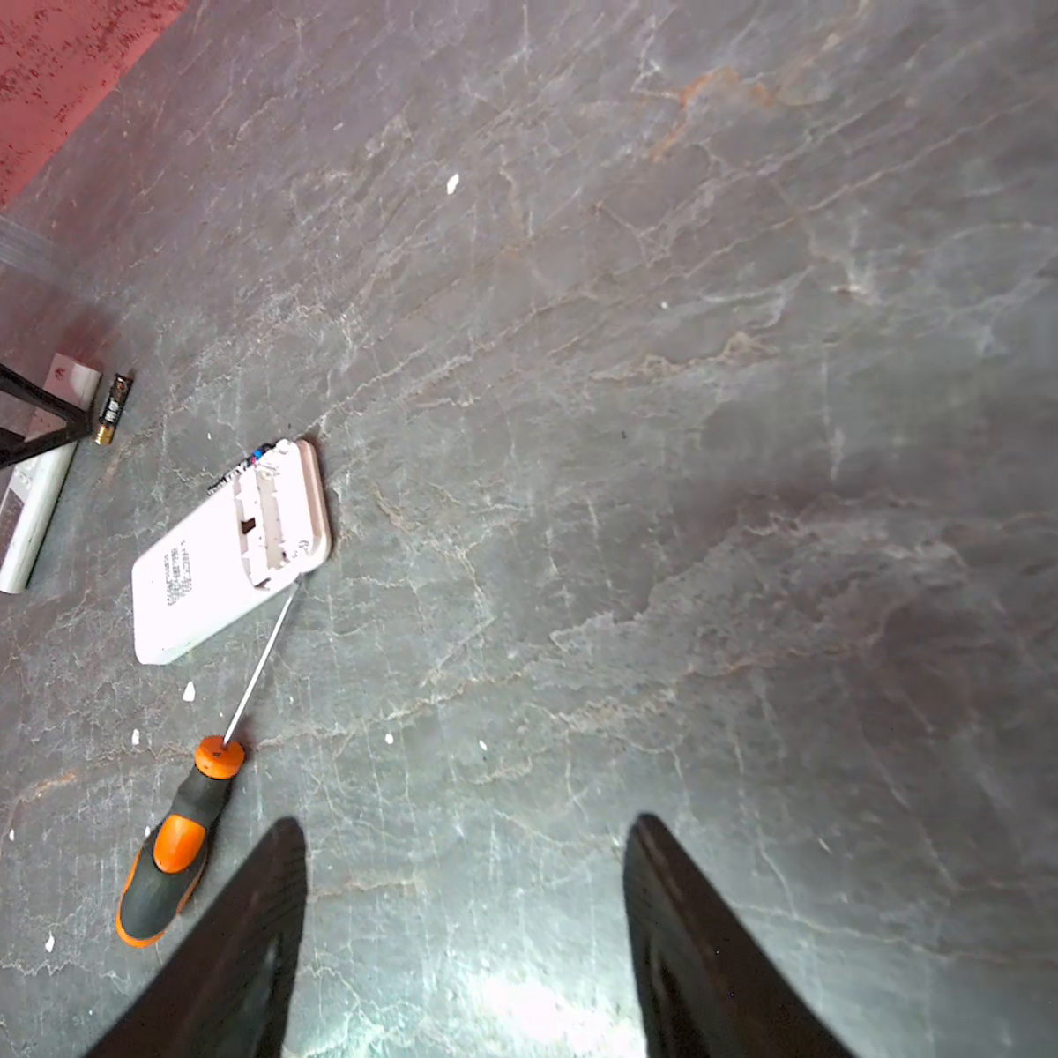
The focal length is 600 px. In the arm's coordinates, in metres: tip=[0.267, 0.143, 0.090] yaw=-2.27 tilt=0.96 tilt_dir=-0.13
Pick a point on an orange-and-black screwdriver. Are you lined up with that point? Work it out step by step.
Orange-and-black screwdriver: at (168, 871)
Where the gripper would land if it went straight down: (634, 794)
Offset right in the picture ≈ -0.181 m
Offset up in the picture ≈ -0.036 m
Picture right, in the arm's axes = (cos(yaw), sin(yaw)) = (cos(-2.27), sin(-2.27)) = (-0.644, -0.765)
Picture up, in the arm's axes = (-sin(yaw), cos(yaw)) = (0.765, -0.644)
Move = offset right × picture right + offset up × picture up = -0.181 × (-0.644, -0.765) + (-0.036) × (0.765, -0.644) = (0.089, 0.162) m
Target = tip + move = (0.267, 0.143) + (0.089, 0.162) = (0.356, 0.305) m
Length of the move = √(0.089² + 0.162²) = 0.185 m
Lined up (within 0.02 m)? 0.185 ≥ 0.02, so no
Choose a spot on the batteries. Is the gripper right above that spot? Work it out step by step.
Batteries: at (111, 408)
Where the gripper would land if it went straight down: (634, 794)
Offset right in the picture ≈ -0.316 m
Offset up in the picture ≈ 0.191 m
Picture right, in the arm's axes = (cos(yaw), sin(yaw)) = (cos(-2.27), sin(-2.27)) = (-0.644, -0.765)
Picture up, in the arm's axes = (-sin(yaw), cos(yaw)) = (0.765, -0.644)
Move = offset right × picture right + offset up × picture up = -0.316 × (-0.644, -0.765) + 0.191 × (0.765, -0.644) = (0.350, 0.119) m
Target = tip + move = (0.267, 0.143) + (0.350, 0.119) = (0.617, 0.262) m
Length of the move = √(0.350² + 0.119²) = 0.370 m
Lined up (within 0.02 m)? 0.370 ≥ 0.02, so no
